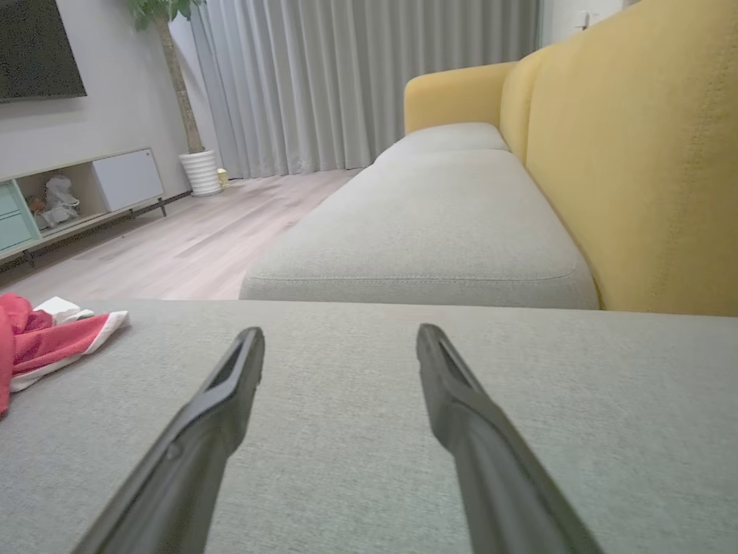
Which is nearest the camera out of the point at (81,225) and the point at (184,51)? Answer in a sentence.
Of the point at (184,51) and the point at (81,225), the one nearer the lens is the point at (81,225).
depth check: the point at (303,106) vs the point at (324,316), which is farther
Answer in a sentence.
Measured from the camera, the farther of the point at (303,106) and the point at (324,316) is the point at (303,106).
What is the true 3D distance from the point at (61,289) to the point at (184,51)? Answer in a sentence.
Measured in 3D, the distance from the point at (61,289) to the point at (184,51) is 2.91m.
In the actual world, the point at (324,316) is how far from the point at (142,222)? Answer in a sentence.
The vector from the point at (324,316) to the point at (142,222) has a length of 2.84m.
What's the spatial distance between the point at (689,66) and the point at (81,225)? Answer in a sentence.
A straight line from the point at (689,66) to the point at (81,225) would be 2.66m long.
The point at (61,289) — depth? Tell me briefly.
The scene depth at the point at (61,289) is 1.61m.
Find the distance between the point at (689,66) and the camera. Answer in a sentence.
From the look of it, the point at (689,66) is 0.40m from the camera.
